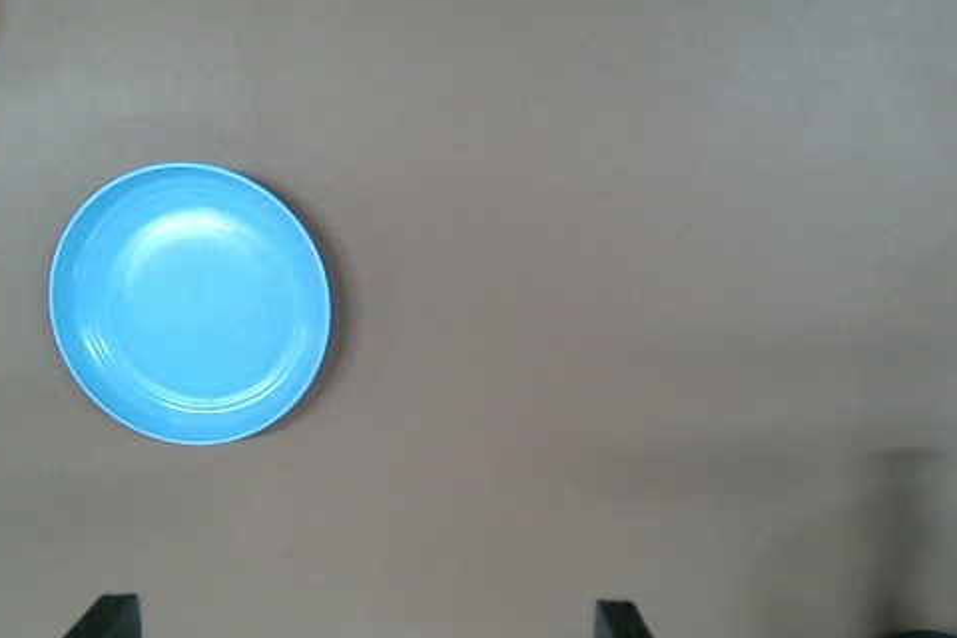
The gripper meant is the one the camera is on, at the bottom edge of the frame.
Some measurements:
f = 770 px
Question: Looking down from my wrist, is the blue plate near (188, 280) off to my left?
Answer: yes

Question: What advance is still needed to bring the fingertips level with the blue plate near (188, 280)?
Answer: 0.400 metres

